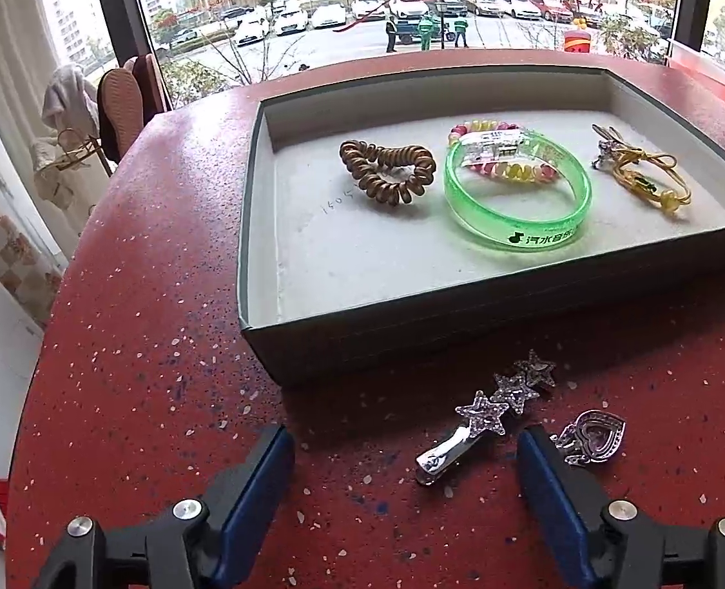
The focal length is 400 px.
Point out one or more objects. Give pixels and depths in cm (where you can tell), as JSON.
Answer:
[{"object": "beaded bracelet", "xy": [481, 129]}, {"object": "green bangle", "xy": [520, 196]}, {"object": "red speckled bench", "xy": [143, 299], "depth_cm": 18.9}, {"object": "brown spiral hair tie", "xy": [388, 173]}, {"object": "yellow cord bracelet", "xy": [649, 180]}, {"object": "silver star hair clip", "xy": [481, 424], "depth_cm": 11.6}]

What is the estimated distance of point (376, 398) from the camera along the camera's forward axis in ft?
0.443

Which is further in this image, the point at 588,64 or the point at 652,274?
the point at 588,64

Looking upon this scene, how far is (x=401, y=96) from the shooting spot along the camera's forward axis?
26.3cm

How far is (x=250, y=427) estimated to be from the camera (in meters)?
0.134

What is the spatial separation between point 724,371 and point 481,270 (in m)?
0.120

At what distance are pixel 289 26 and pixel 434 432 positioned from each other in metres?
1.828

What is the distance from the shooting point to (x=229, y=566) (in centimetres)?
6.3

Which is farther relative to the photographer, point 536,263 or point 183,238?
point 183,238

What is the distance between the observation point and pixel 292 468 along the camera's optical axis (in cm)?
11.8

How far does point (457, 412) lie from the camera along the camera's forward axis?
0.415 feet

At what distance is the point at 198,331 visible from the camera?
16.7 cm

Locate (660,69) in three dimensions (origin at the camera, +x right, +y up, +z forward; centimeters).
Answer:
(42.2, 35.0, 39.3)

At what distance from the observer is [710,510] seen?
8.2 cm

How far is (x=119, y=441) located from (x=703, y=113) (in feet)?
1.876

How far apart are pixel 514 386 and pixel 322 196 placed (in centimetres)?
14.2

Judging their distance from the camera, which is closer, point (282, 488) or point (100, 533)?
point (100, 533)

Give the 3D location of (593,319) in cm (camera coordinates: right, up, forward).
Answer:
(9.3, -0.9, 14.1)
